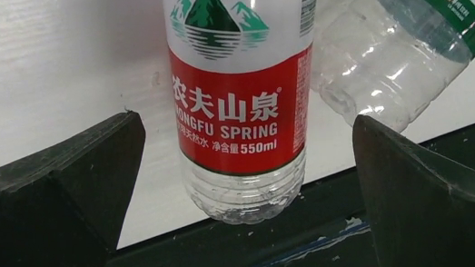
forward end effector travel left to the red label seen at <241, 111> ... 7 millimeters
